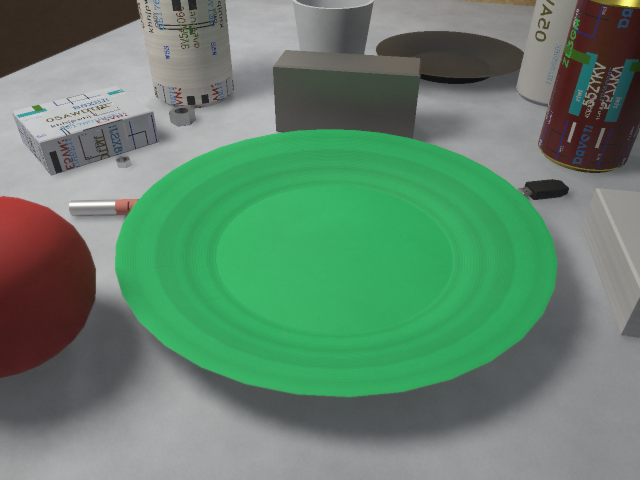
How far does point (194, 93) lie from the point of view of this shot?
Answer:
around 18.8 inches
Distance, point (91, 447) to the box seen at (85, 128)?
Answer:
around 10.1 inches
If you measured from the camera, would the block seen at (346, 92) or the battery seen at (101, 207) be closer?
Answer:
the battery
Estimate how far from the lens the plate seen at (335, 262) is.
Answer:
around 12.0 inches
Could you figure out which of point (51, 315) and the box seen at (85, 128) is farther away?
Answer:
the box seen at (85, 128)
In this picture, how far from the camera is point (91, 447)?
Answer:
around 8.5 inches
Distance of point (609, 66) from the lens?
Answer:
around 13.7 inches
